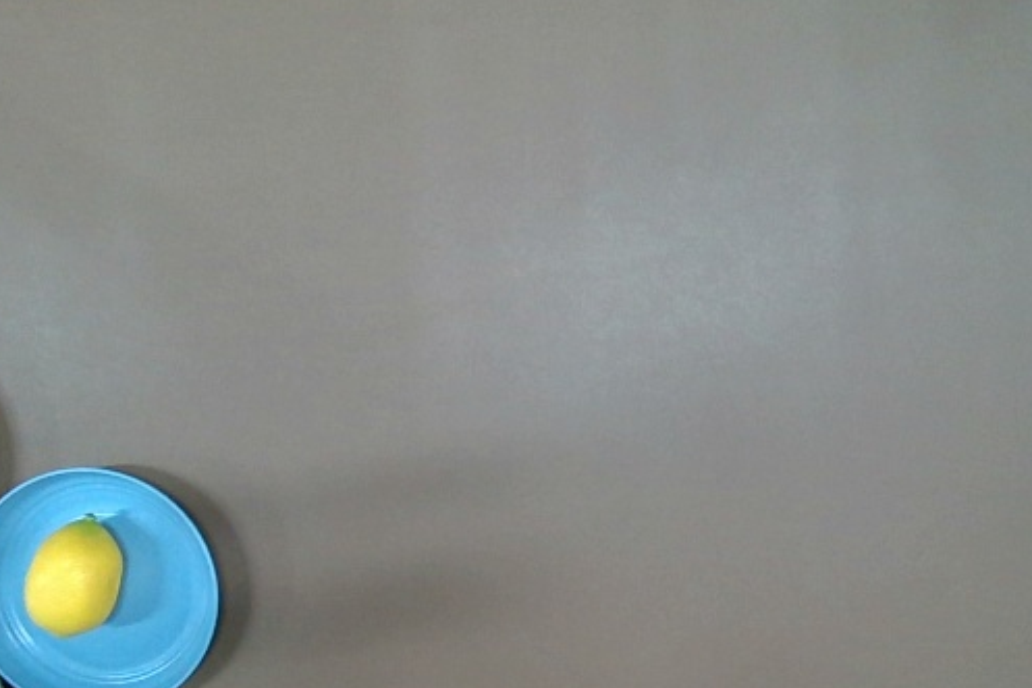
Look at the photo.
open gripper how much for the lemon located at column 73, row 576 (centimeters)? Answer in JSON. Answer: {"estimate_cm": 6.2}
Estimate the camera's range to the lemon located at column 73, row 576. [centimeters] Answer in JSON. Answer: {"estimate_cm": 58.3}
